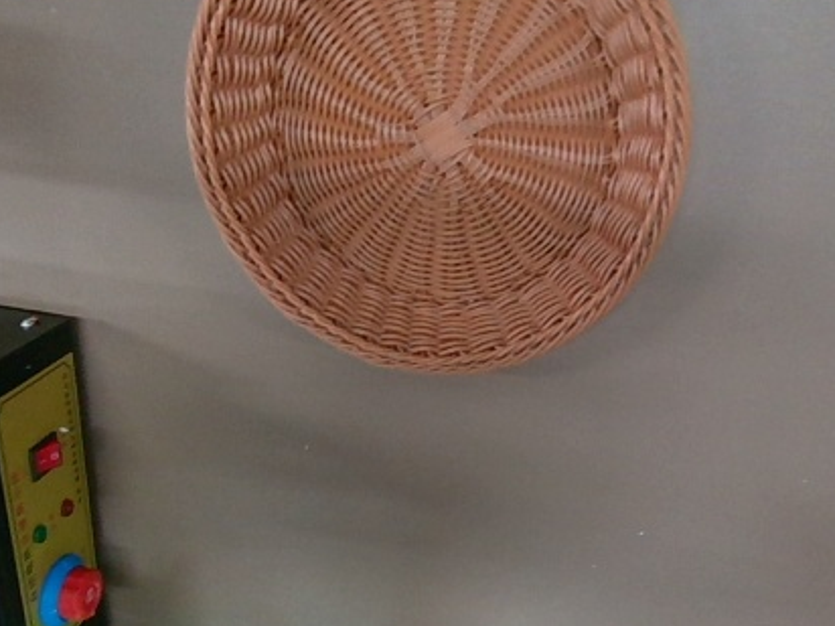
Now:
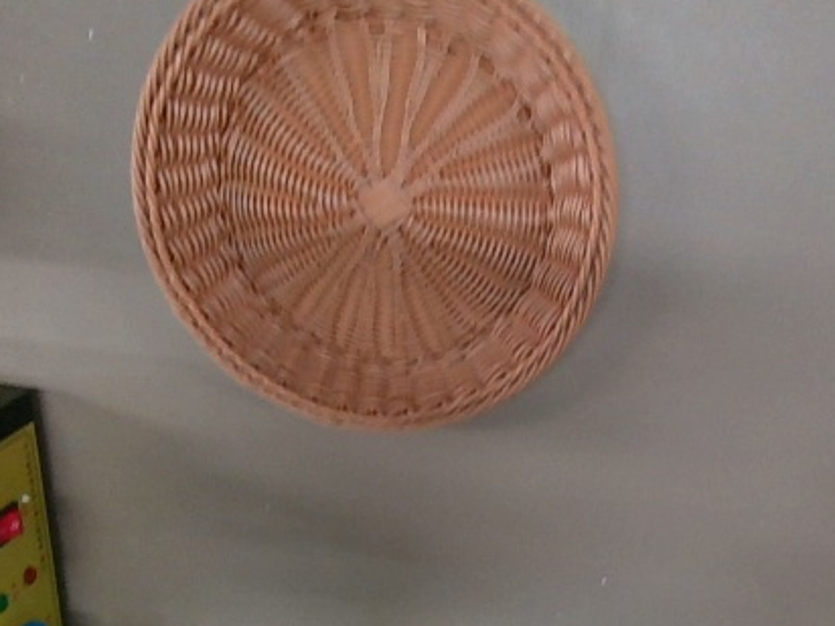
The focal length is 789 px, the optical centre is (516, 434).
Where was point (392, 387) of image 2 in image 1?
[442, 329]
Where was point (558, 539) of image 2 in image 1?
[599, 490]
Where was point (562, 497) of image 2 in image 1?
[606, 447]
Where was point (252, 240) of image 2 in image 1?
[304, 170]
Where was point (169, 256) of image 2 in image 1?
[221, 182]
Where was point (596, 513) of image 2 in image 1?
[639, 465]
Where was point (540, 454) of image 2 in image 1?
[586, 403]
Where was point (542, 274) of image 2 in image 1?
[602, 217]
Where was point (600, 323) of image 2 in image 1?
[658, 270]
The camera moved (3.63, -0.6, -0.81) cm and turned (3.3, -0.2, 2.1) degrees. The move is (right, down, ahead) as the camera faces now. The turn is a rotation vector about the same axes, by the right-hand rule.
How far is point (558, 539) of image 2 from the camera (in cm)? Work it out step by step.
Same point in image 1: (599, 490)
Lens distortion: small
Corrected for the turn = (599, 490) rotated by (-3.3, 0.2, -2.1) degrees = (605, 533)
Parallax in x = 605 - 558 = 47 px
Pixels from centre = 605 - 516 = 89 px
Depth = (focal length * move right - pixels from centre * move ahead) / parallax = (789 * 3.63 - 89 * (-0.81)) / 47 = (2864.07 - (-72.09)) / 47 = 2936.16 / 47 = 62.5 cm
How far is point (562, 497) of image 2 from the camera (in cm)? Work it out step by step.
Same point in image 1: (606, 447)
Lens distortion: small
Corrected for the turn = (606, 447) rotated by (-3.3, 0.2, -2.1) degrees = (610, 489)
Parallax in x = 610 - 562 = 48 px
Pixels from centre = 610 - 516 = 94 px
Depth = (focal length * move right - pixels from centre * move ahead) / parallax = (789 * 3.63 - 94 * (-0.81)) / 48 = (2864.07 - (-76.14)) / 48 = 2940.21 / 48 = 61.3 cm
